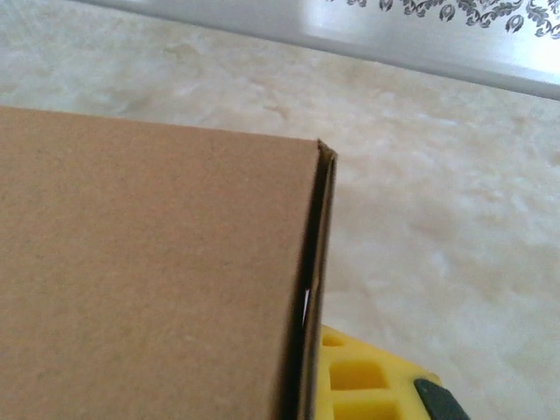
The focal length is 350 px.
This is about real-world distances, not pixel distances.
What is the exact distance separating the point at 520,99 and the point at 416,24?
124 millimetres

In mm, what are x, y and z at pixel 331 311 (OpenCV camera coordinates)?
(29, 56, 195)

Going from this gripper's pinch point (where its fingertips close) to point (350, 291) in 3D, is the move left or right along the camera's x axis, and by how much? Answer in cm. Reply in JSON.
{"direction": "right", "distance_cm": 4.1}

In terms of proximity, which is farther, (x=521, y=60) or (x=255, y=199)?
(x=521, y=60)

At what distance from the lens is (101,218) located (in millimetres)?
80

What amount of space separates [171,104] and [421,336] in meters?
0.28

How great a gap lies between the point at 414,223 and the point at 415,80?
17.4 cm

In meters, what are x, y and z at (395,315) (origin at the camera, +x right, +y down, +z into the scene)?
(0.065, 0.057, 0.193)

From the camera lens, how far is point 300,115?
0.30 meters

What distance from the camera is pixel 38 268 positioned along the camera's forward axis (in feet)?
0.23

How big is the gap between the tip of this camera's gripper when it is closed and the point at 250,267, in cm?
3.2

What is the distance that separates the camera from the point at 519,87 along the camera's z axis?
1.119ft

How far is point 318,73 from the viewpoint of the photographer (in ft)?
1.13

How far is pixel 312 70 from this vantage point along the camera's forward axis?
0.35m

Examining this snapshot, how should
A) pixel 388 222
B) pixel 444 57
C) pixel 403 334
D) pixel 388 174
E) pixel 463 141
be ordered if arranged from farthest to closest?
pixel 444 57
pixel 463 141
pixel 388 174
pixel 388 222
pixel 403 334

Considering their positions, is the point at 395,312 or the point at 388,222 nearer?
the point at 395,312

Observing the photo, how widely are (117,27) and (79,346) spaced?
46.3cm

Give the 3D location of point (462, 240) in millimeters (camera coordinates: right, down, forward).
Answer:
(118, 17, 222)

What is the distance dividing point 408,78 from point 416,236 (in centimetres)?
18.7

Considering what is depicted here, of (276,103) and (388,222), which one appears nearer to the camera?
(388,222)

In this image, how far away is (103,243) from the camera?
0.07m

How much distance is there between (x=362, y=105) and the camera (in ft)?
1.02

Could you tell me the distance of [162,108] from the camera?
12.33 inches

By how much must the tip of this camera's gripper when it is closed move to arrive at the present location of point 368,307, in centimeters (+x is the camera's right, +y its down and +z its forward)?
(5.0, 1.8, 10.3)

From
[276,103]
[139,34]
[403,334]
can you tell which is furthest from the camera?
[139,34]

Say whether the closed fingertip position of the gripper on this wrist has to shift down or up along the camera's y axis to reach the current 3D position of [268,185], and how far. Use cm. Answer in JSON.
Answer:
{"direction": "up", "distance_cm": 4.3}

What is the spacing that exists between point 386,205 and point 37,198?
0.678 feet
